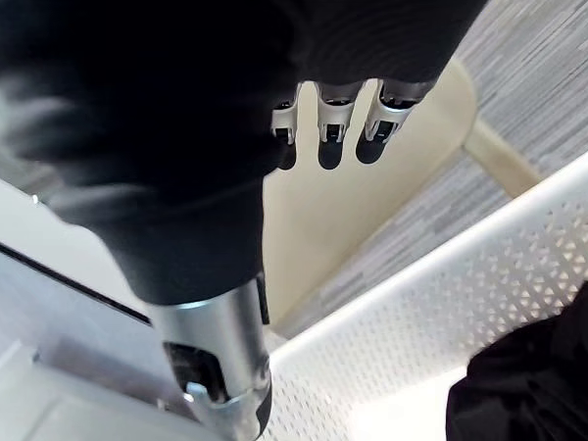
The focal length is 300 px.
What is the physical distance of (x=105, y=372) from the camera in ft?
1.496

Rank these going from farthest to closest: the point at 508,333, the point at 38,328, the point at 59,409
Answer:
the point at 38,328 > the point at 59,409 > the point at 508,333

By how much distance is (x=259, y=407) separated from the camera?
0.267 feet

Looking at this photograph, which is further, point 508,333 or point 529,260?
point 508,333

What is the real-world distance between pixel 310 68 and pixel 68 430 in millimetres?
523

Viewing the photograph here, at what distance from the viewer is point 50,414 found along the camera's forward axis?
364mm

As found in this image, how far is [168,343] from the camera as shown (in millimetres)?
66

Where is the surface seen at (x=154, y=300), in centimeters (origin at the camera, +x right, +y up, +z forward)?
(-2.9, -1.7, 6.0)

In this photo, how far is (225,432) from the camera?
0.265ft

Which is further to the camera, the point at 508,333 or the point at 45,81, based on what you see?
the point at 508,333

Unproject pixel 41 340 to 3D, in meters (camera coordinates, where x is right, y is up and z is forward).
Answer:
(-0.404, -0.192, 0.449)

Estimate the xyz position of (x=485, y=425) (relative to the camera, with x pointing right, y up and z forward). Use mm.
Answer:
(139, -149, 209)

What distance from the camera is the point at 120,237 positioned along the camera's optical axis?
5.2cm

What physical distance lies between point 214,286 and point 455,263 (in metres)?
0.199

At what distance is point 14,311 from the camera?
0.424m

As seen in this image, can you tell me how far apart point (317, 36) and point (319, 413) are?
1.113 feet

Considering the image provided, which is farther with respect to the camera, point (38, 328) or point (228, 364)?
point (38, 328)

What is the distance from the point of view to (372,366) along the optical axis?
0.275m

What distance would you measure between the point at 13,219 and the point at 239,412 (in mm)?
517

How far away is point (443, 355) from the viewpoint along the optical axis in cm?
25.0

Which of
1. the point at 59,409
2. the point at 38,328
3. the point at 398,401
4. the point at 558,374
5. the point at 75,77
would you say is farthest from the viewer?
the point at 38,328

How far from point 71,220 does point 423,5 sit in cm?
8.0

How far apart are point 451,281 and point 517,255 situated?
4.5 centimetres
